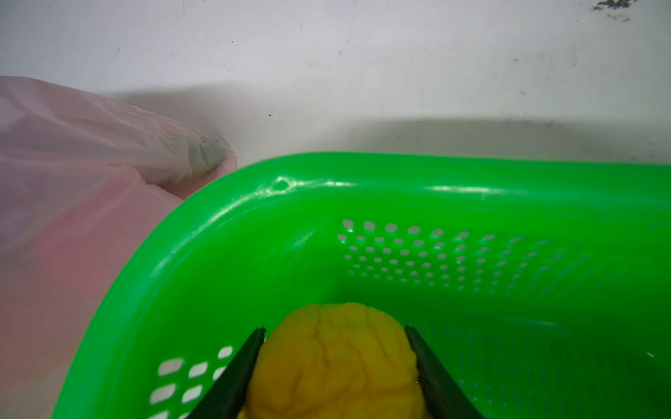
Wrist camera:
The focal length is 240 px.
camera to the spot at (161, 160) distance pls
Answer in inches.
Around 5.7in.
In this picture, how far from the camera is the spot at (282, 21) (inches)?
Around 9.4in.
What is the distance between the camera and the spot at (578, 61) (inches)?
Around 6.8in.
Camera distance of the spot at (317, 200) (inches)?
Around 2.9in.
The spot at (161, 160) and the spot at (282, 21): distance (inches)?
Around 7.3in.
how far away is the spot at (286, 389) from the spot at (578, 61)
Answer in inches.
Around 10.4in.
